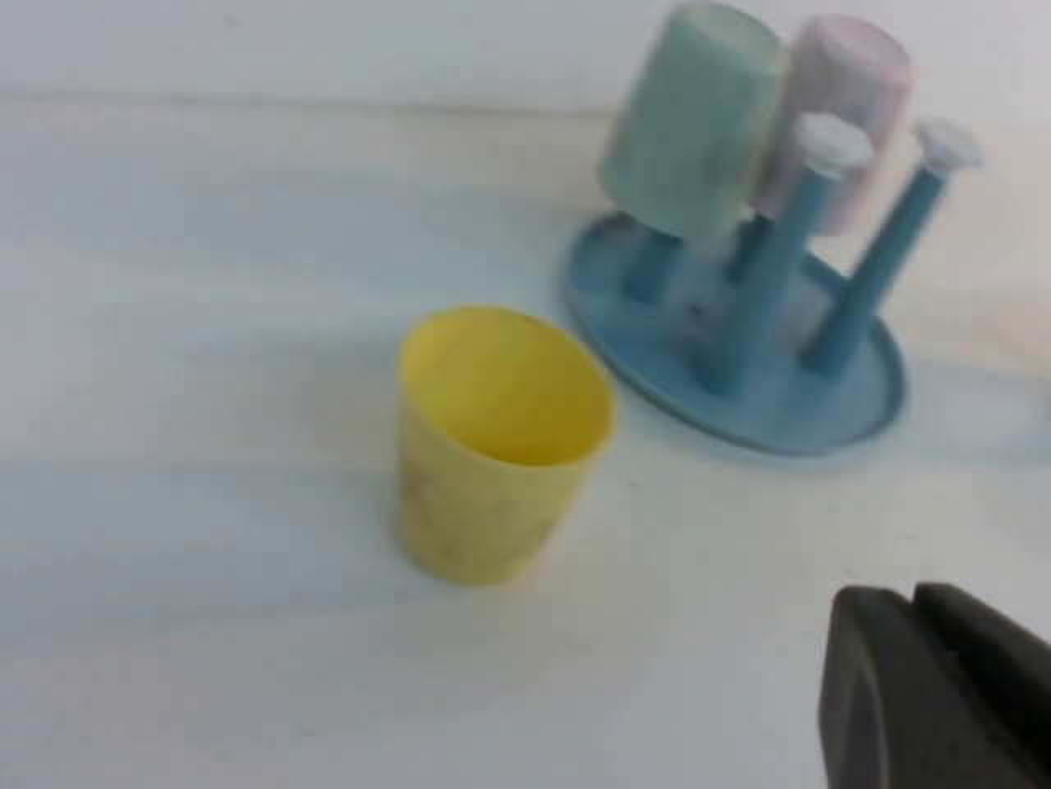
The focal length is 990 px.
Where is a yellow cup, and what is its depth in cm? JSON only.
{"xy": [504, 398], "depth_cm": 38.0}
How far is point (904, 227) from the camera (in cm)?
49.1
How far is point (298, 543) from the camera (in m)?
0.38
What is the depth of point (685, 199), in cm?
49.4
